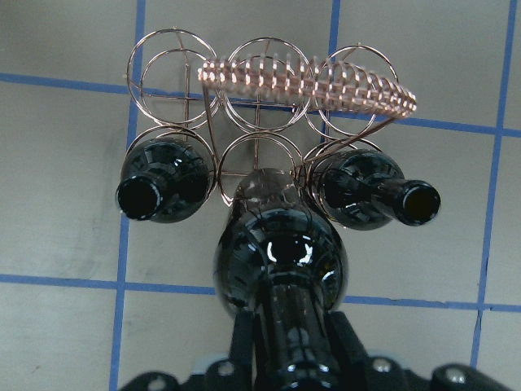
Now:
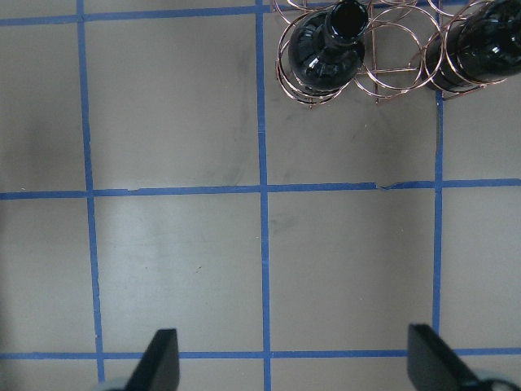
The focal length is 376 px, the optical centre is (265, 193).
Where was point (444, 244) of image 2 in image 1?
hidden
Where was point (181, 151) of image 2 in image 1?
[29, 235]
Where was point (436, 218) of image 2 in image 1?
hidden
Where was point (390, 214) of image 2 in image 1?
hidden
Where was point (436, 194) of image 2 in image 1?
hidden
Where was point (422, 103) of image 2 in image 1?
hidden
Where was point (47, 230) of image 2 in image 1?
out of view
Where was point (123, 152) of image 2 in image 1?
out of view
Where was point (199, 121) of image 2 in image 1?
[53, 204]
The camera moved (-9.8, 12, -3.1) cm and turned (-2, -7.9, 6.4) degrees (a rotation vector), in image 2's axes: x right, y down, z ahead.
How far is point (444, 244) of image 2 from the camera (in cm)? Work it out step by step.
Match in image 1: hidden, so can't triangulate
Depth: about 52.2 cm
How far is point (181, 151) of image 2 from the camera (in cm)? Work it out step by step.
Match in image 1: (29, 235)
Lens distortion: small
With the camera's turn undone = (29, 235) rotated by (2, 7.9, -6.4) degrees = (101, 241)
Parallax in y = 241 - 151 = 90 px
Pixels from centre = 241 - 193 = 48 px
Depth = (focal length * move down - pixels from centre * move ahead) / parallax = (376 * 12 - 48 * (-3.1)) / 90 = (4512 - (-148.8)) / 90 = 4660.8 / 90 = 51.8 cm
